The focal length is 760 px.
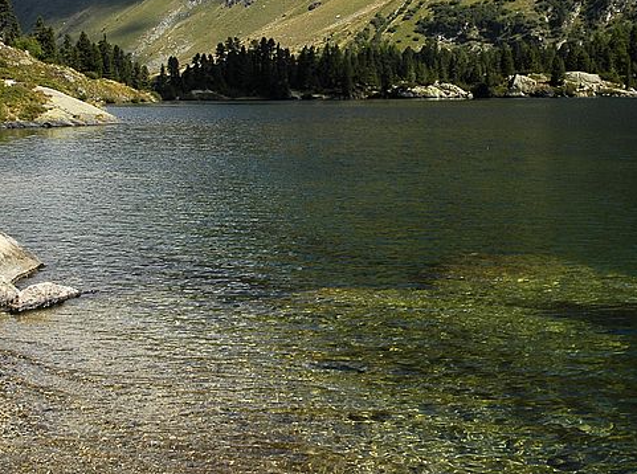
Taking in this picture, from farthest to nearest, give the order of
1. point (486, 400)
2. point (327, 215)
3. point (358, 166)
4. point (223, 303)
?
point (358, 166) > point (327, 215) > point (223, 303) > point (486, 400)

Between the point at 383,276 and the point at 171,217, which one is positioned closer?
the point at 383,276

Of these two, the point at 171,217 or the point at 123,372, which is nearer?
the point at 123,372

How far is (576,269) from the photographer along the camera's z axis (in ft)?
107

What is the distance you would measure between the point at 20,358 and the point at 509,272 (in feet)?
63.1

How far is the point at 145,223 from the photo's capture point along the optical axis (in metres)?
46.4

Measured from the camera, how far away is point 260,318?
90.3 feet

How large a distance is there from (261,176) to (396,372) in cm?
4758

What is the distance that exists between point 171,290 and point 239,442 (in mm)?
14680

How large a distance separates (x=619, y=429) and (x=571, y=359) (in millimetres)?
4711

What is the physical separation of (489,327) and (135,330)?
11706 millimetres

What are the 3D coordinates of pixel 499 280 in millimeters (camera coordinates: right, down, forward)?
(7606, 1816, 31575)

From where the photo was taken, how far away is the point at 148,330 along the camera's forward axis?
26317mm

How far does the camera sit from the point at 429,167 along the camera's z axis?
71.2m

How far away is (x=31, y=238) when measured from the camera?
140 ft

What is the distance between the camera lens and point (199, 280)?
1310 inches

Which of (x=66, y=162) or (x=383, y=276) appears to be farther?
(x=66, y=162)

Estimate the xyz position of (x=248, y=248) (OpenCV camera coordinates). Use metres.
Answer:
(-3.46, 0.52, 39.38)

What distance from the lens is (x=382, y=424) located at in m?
18.4

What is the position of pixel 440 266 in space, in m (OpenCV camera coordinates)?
(5.48, 1.34, 34.06)

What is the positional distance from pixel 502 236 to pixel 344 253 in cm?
884

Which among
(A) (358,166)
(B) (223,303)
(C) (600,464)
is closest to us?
(C) (600,464)

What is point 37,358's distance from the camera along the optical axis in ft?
78.3
